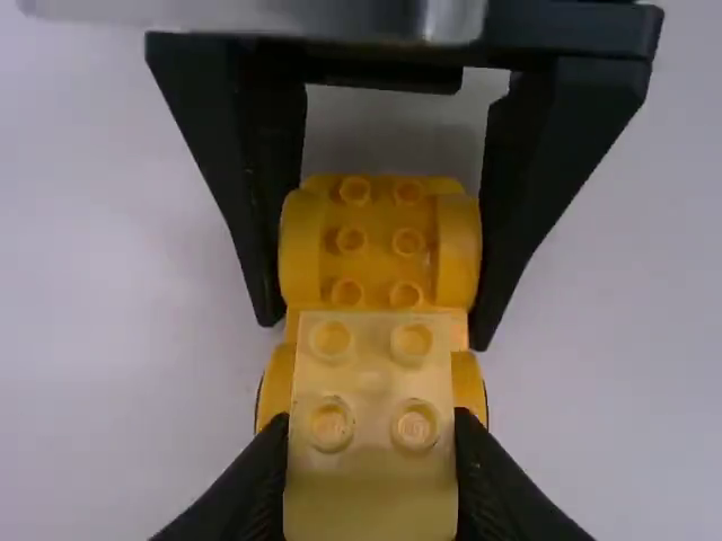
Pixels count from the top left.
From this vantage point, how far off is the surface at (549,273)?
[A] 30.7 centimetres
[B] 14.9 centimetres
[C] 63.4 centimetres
B
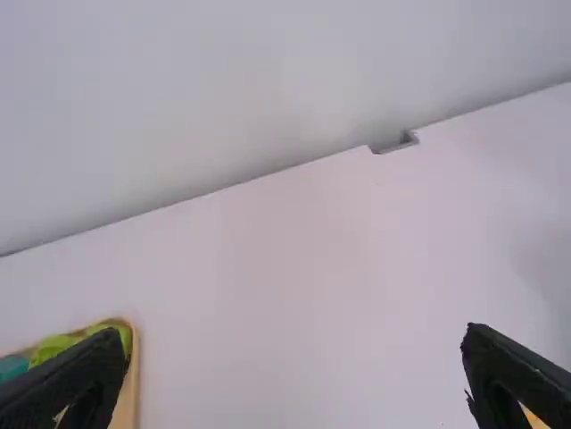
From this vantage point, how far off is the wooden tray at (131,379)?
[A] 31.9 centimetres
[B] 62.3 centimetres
A
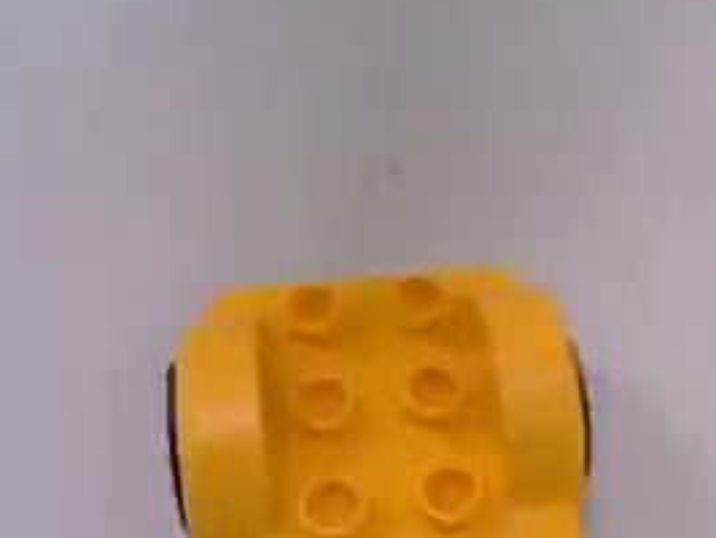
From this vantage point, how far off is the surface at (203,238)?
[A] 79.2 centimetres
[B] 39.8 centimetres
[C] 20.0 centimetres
C
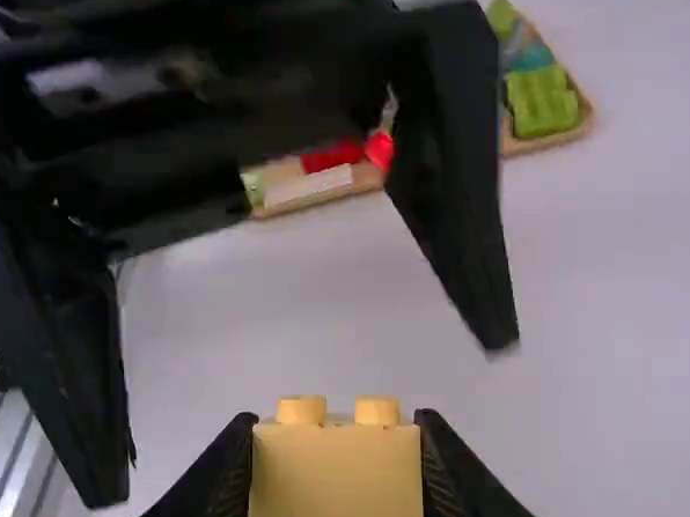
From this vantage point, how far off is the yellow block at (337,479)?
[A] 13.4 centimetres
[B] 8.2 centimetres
B
